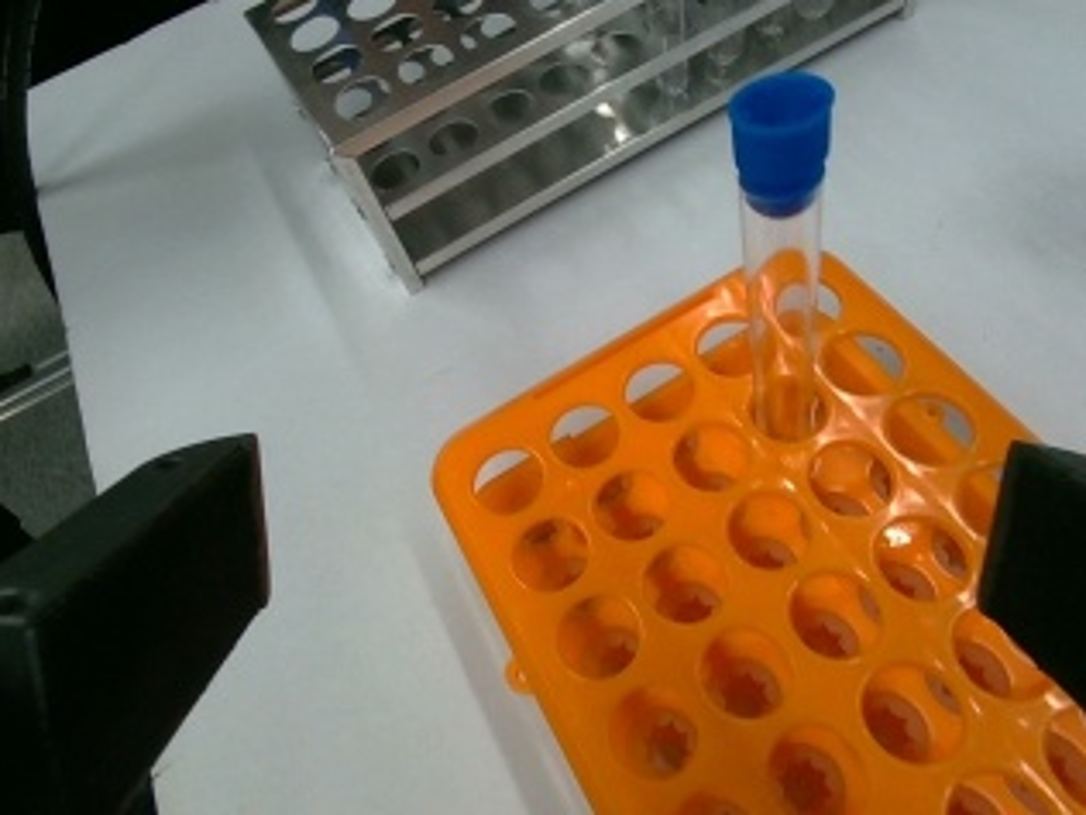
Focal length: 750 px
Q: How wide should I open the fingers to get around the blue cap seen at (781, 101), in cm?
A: 1.5 centimeters
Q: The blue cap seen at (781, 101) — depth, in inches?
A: 4.7 inches
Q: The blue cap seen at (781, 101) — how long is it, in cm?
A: 2.2 centimeters
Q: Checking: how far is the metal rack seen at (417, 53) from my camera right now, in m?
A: 0.248 meters
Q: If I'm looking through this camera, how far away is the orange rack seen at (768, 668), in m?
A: 0.156 meters
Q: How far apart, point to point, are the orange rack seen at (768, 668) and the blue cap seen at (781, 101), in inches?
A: 4.4 inches
